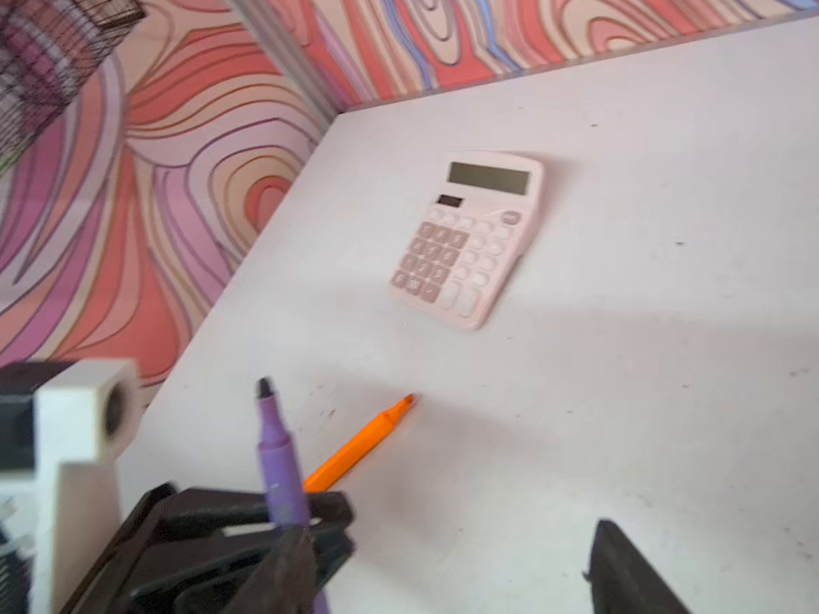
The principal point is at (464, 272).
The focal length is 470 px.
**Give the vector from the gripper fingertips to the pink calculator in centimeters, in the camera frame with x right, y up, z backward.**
2.5, 8.3, -31.5

